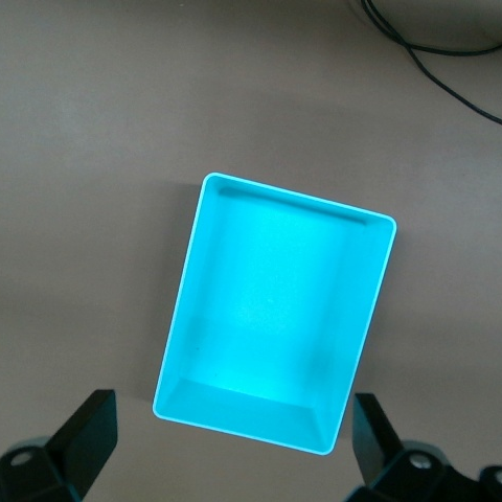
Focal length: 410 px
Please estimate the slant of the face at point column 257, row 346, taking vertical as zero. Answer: 90°
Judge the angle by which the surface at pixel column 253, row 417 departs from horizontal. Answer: 89°
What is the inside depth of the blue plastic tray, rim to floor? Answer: 10.8 centimetres
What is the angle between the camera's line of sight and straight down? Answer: 7°
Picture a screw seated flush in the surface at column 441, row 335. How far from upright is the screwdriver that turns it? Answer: 0°
